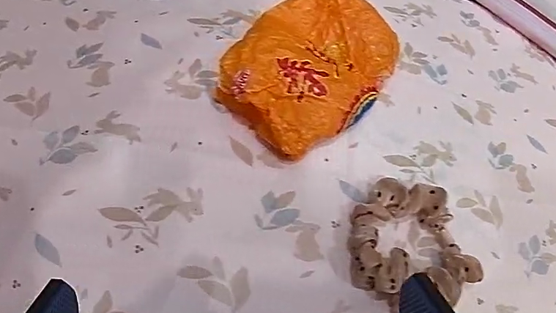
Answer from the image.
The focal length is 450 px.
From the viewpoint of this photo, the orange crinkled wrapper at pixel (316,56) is 0.273 metres away.
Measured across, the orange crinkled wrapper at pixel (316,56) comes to 0.090 metres.
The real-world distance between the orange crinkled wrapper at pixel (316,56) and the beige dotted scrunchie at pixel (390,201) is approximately 0.102 metres.
